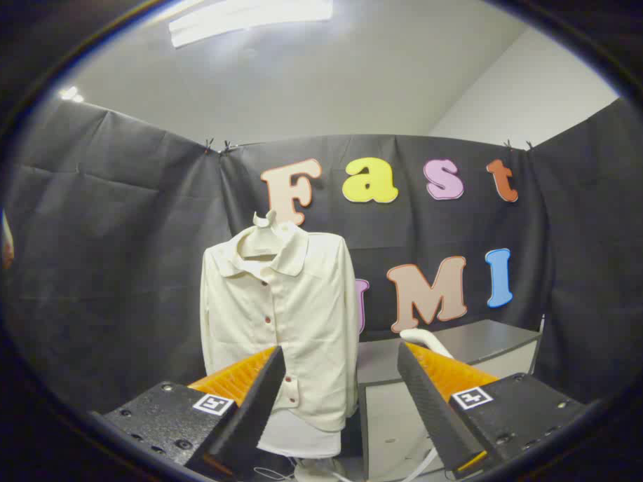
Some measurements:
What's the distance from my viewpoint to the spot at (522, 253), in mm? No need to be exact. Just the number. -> 800
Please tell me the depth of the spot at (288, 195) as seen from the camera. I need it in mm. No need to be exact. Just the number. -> 933
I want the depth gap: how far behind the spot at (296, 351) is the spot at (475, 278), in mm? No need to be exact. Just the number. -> 341
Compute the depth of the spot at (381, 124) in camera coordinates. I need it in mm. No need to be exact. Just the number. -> 2167
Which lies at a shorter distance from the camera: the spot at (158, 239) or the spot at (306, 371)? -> spot at (306, 371)
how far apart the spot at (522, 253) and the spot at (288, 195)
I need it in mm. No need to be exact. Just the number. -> 1153
